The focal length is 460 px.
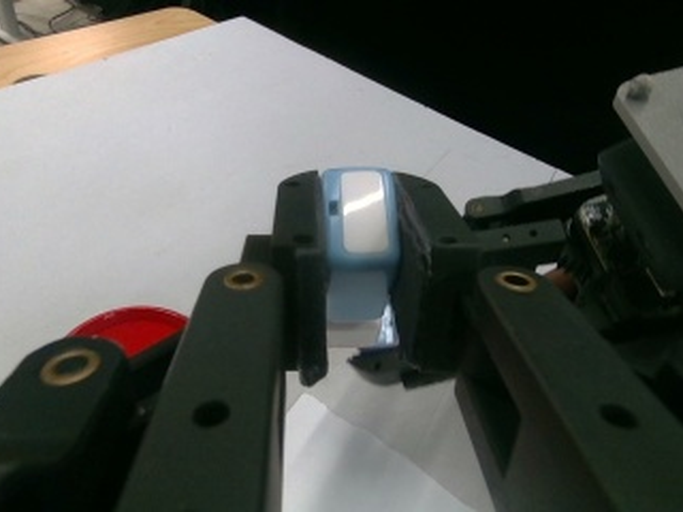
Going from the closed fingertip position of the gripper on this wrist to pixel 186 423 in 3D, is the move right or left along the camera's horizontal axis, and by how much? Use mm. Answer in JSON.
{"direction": "left", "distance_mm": 18}

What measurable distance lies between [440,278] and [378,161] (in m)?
0.32

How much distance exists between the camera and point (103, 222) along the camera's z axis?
275mm

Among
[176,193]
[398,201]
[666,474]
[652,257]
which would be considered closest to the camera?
[666,474]

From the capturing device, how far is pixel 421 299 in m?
0.09

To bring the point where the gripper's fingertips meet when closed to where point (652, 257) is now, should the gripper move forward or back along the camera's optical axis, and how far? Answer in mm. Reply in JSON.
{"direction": "forward", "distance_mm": 29}

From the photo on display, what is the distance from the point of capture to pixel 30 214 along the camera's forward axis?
0.27 metres

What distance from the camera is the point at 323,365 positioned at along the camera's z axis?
3.63 inches

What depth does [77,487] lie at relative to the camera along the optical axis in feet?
0.16

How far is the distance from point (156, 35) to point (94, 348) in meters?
0.53

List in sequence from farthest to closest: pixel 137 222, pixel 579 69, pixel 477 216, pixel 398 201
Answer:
1. pixel 579 69
2. pixel 137 222
3. pixel 477 216
4. pixel 398 201

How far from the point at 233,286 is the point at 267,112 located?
14.18 inches

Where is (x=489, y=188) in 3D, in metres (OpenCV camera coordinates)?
(0.128, -0.058, 0.405)

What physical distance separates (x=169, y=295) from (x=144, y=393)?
0.624 feet

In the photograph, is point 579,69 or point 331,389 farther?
point 579,69

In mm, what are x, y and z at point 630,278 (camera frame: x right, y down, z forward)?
(95, 7, 156)

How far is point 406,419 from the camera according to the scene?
0.24 metres

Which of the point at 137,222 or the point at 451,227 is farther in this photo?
the point at 137,222

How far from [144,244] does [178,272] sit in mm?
29

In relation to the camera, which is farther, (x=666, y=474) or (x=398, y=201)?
(x=398, y=201)

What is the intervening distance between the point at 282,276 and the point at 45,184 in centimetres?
27.0

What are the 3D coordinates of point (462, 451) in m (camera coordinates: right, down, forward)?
(0.060, 0.097, 0.232)

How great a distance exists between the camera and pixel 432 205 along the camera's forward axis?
0.10m

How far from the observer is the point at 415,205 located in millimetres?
98

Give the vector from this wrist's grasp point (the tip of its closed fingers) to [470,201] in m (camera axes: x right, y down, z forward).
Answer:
(0.053, -0.018, 0.087)

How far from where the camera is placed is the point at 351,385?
0.24 metres

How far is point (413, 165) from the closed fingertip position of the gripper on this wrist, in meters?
0.31
